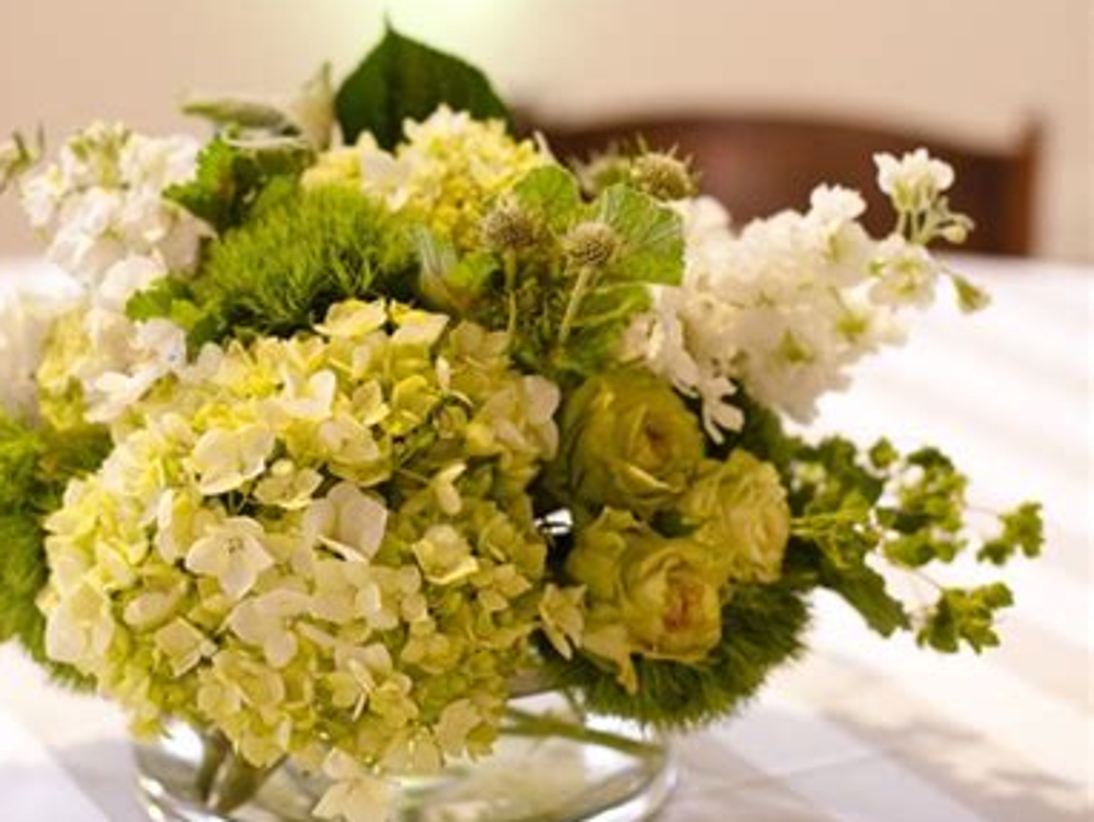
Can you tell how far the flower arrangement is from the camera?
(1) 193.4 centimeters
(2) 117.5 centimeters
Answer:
2
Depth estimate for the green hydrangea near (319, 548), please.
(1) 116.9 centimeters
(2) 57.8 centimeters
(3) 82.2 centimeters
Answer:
1
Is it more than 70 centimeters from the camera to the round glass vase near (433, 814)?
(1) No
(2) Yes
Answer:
2
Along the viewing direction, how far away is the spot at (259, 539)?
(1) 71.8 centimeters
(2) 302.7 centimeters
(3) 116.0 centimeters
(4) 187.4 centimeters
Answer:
3
